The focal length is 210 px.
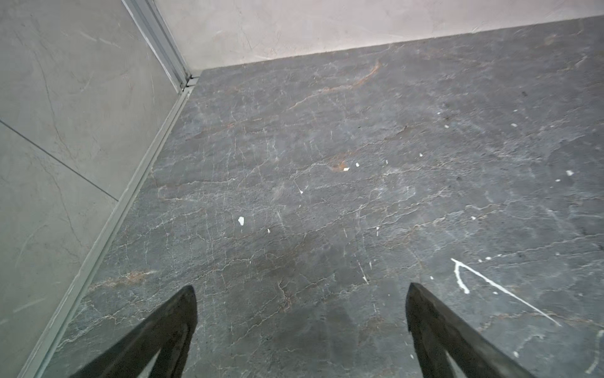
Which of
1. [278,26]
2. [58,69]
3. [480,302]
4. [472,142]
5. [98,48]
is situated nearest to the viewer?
[480,302]

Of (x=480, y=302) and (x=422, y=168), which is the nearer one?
(x=480, y=302)

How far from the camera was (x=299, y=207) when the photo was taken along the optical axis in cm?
22.8

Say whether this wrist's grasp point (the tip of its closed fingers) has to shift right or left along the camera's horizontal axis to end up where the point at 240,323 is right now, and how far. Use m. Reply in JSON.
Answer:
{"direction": "left", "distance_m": 0.050}

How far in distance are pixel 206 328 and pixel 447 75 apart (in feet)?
1.388

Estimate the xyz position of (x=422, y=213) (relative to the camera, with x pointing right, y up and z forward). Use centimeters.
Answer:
(11.8, -3.0, 20.5)

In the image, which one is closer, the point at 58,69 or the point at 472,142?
the point at 472,142

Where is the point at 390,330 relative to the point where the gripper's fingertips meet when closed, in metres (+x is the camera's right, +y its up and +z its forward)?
(0.068, -0.055, 0.064)

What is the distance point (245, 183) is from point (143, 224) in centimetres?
12.4

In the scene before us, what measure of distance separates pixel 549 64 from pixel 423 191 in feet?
0.959

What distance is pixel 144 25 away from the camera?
0.404m

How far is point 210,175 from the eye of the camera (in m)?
0.273

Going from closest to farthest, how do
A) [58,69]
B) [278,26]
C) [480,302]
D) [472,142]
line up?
[480,302] < [472,142] < [58,69] < [278,26]

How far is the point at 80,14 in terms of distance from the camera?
29.7 cm

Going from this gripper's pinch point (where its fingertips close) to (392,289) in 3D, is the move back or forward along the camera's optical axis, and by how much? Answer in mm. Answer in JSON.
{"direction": "forward", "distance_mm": 79}

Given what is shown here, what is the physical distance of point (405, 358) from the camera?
0.148 m

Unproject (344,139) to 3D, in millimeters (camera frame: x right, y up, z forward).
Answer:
(56, 50, 276)

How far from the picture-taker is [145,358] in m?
0.065

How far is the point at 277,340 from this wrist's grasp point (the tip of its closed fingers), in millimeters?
98

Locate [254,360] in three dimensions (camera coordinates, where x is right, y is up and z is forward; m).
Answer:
(-0.036, -0.128, 0.160)

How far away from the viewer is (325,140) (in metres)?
0.279

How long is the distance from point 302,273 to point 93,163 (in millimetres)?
333

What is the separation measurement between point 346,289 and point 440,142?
0.635ft

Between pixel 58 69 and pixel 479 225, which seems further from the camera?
pixel 58 69

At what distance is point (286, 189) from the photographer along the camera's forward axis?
24.4cm

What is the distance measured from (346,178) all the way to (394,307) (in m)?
0.124

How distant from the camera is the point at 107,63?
330 millimetres
